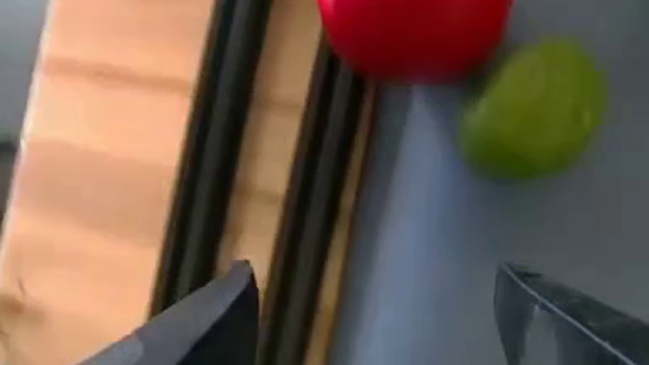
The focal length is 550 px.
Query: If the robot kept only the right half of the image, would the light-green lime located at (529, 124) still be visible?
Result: Yes.
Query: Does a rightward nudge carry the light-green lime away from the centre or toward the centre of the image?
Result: Away from the centre.
